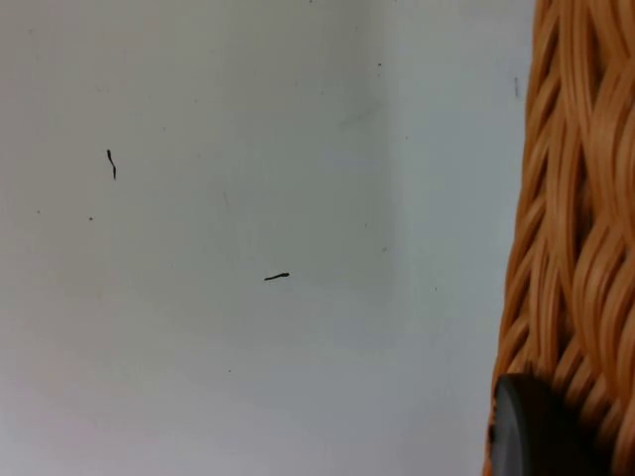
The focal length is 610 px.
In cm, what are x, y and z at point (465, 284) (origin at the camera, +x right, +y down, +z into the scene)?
(9.1, 2.2, 38.4)

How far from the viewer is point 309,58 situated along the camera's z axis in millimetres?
315

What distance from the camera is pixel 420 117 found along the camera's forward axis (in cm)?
34.8

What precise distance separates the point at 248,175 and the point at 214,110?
0.117ft

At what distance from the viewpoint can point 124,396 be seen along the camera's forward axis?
310 mm

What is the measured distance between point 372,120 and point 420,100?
32 mm

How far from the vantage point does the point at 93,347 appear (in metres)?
0.299

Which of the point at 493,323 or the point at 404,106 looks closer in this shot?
the point at 404,106

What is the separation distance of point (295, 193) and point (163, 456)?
0.156 metres

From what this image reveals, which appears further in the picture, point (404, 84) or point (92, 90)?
point (404, 84)

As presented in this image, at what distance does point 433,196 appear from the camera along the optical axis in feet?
1.187

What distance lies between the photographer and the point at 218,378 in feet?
1.078

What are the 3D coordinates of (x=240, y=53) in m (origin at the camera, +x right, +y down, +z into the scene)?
(-0.039, -0.096, 0.299)

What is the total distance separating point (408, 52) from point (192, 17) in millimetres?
120

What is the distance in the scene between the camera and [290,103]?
315 mm

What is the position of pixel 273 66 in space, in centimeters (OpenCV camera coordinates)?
(-2.4, -9.2, 30.7)

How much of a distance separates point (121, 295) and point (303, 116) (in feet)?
0.423

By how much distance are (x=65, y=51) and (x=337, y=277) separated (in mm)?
177

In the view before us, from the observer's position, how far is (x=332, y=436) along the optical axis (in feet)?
1.198

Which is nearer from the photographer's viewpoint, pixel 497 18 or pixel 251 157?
pixel 251 157

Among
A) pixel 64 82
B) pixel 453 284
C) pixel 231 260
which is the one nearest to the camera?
pixel 64 82

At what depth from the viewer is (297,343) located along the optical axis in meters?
0.344

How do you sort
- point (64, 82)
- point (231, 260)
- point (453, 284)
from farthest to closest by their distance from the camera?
point (453, 284) > point (231, 260) > point (64, 82)
